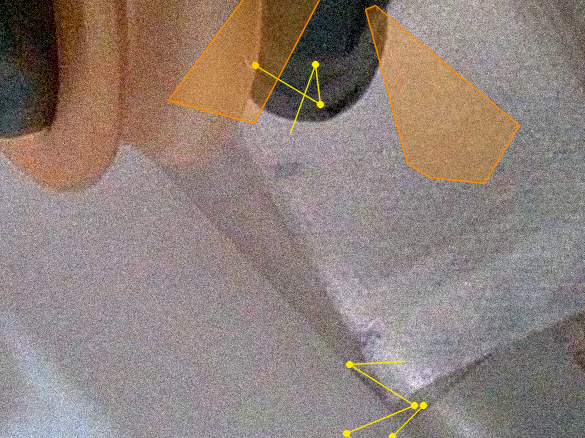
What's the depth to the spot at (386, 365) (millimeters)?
703 mm
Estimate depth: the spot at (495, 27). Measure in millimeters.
655 mm
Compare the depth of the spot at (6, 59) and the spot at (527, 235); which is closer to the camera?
the spot at (6, 59)
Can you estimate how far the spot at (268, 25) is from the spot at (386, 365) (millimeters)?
653 mm
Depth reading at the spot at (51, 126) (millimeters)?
92 mm
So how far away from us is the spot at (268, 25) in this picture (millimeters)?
72 mm
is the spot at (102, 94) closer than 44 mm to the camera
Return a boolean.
false
